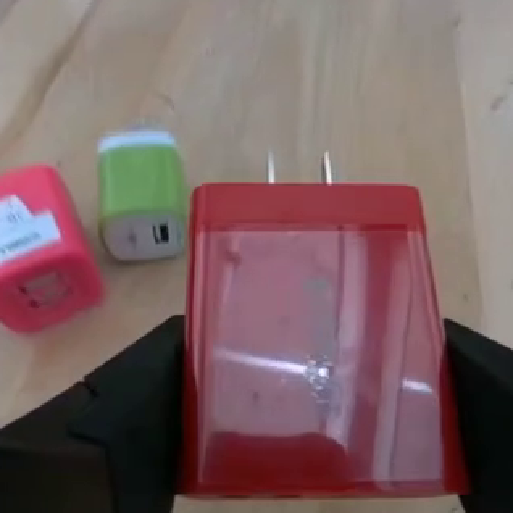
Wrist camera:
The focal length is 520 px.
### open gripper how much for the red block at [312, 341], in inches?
1.6 inches.

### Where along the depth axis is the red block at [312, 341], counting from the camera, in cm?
8.2 centimeters.

